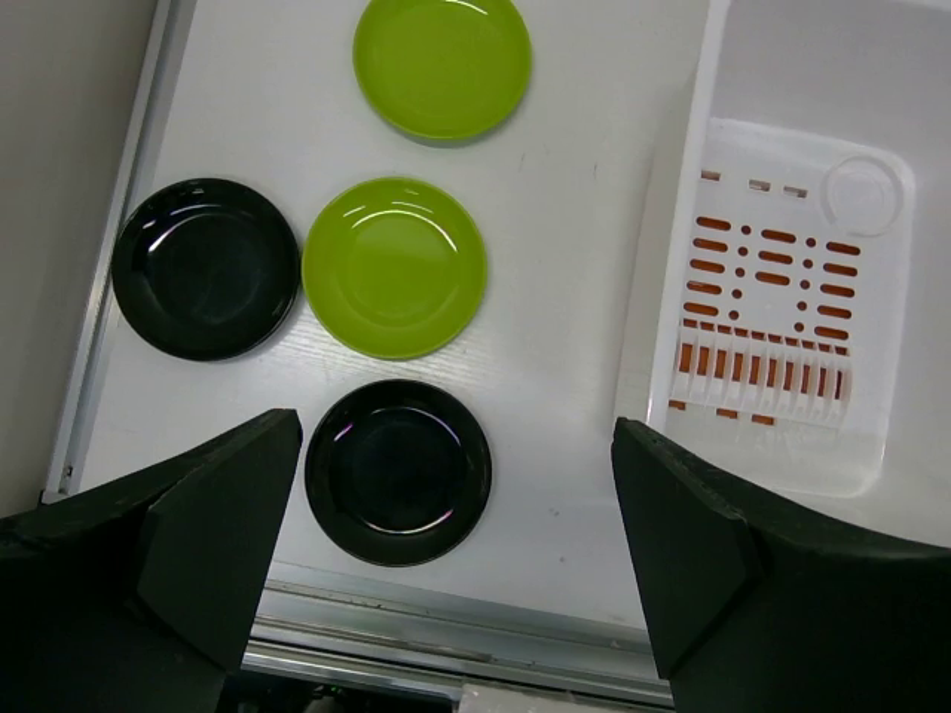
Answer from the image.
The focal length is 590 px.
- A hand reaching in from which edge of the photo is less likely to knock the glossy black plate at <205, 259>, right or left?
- right
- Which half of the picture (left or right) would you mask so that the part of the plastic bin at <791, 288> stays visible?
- left
